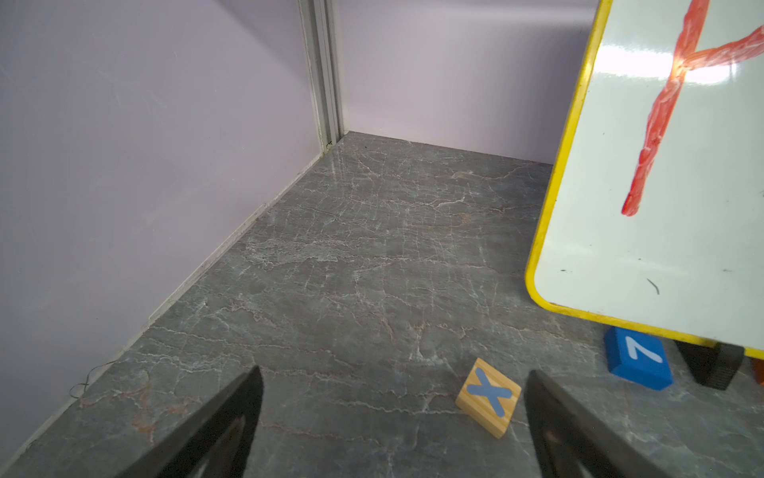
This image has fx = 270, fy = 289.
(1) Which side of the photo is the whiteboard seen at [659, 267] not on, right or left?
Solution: Left
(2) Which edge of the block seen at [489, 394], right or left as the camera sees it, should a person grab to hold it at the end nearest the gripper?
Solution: Left
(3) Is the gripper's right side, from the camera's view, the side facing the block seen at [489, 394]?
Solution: Yes
